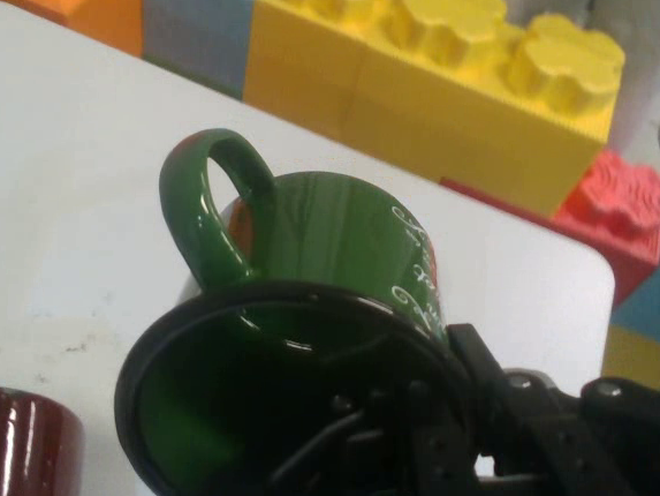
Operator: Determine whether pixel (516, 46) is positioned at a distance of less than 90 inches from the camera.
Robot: Yes.
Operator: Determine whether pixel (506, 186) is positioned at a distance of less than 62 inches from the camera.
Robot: Yes.
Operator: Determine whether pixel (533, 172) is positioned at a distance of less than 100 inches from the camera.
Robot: Yes.
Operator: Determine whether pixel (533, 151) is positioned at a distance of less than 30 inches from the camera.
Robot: No.
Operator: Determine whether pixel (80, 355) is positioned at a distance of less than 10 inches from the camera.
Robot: No.
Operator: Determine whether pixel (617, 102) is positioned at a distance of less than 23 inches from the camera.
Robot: No.
